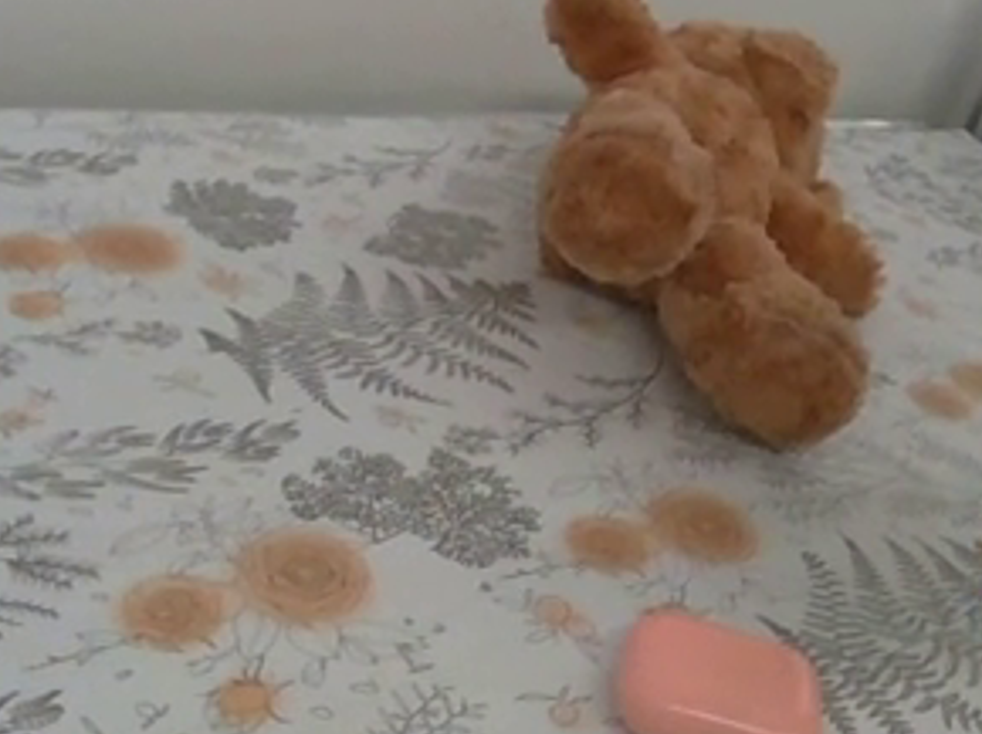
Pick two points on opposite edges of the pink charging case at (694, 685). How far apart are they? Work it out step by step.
Physical span ≈ 5.9 cm
Endpoints: (618, 660), (820, 728)
Apparent span = √((820 − 618)² + (728 − 660)²) = 213 px
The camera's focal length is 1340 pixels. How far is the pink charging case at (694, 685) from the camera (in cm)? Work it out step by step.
Distance = focal length × physical span ÷ apparent span = 1340 × 5.9 ÷ 213 = 37.1 cm
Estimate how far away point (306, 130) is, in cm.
67.5
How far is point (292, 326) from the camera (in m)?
0.516
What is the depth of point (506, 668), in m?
0.390
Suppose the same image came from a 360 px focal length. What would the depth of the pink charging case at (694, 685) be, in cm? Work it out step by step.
Distance = focal length × physical span ÷ apparent span = 360 × 5.9 ÷ 213 = 10.0 cm
